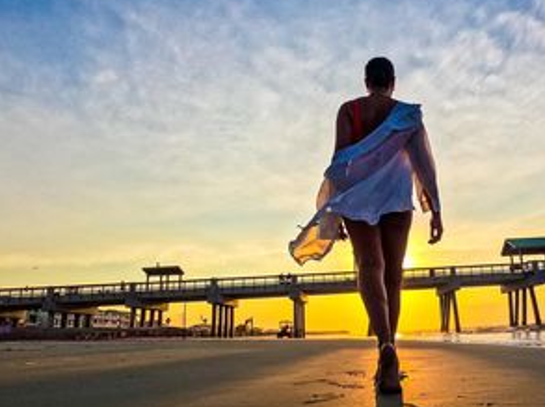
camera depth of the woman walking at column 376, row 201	3428 mm
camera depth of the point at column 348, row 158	3500 mm
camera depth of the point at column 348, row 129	3655 mm
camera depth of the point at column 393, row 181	3485 mm
